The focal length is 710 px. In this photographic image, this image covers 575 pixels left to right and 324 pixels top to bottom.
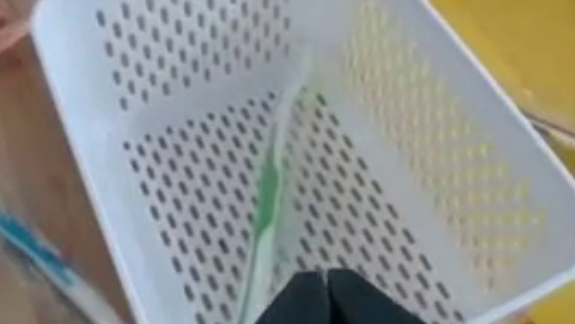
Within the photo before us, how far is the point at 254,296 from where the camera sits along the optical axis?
287 mm

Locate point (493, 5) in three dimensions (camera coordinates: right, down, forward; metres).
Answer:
(0.118, -0.089, 0.407)

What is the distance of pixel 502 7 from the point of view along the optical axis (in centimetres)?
40.6

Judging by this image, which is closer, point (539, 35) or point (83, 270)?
point (83, 270)

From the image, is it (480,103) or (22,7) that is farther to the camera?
(22,7)

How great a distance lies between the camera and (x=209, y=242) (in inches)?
12.35

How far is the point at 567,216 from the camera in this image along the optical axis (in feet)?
0.767

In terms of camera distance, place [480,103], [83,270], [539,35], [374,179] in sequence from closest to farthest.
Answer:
[480,103] < [83,270] < [374,179] < [539,35]

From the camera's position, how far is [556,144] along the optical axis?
0.351 meters

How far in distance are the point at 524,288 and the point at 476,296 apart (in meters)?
0.031

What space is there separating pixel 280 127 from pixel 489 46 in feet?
0.454

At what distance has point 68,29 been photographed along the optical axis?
29.1 cm

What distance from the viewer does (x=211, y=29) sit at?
0.331m

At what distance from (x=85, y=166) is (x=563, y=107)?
24.8 cm

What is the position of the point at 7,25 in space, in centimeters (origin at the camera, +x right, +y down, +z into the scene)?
(-15.5, -7.5, 38.6)

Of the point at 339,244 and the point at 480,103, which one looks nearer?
the point at 480,103

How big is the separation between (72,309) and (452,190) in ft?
0.546

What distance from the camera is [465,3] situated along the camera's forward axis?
0.407m

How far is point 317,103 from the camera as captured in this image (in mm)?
354

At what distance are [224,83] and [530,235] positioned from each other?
17.0 cm

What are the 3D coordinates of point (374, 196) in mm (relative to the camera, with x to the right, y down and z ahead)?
(40, 16, 325)

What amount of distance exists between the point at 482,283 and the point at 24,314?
0.190 metres

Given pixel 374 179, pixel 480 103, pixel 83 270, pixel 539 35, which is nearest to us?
pixel 480 103
